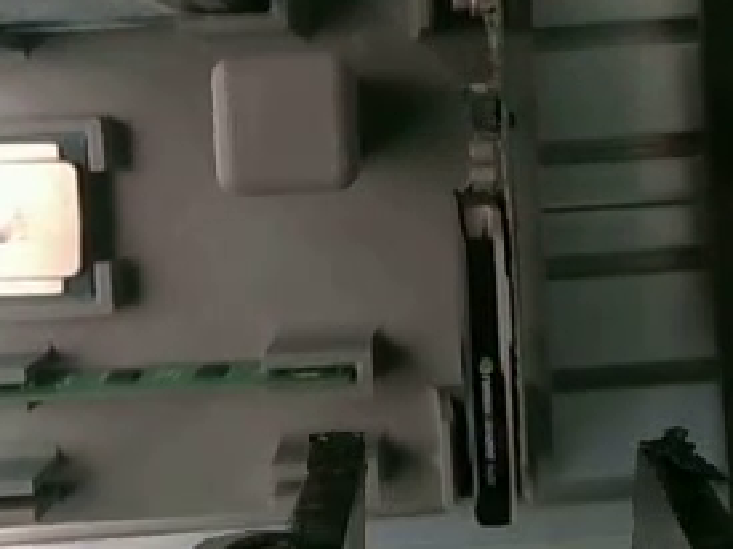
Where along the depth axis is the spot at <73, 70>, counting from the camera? 354 mm.
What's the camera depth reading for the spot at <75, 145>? 348 mm.
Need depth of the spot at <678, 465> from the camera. 143 mm.
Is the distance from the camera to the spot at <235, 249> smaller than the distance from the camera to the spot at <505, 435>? No.
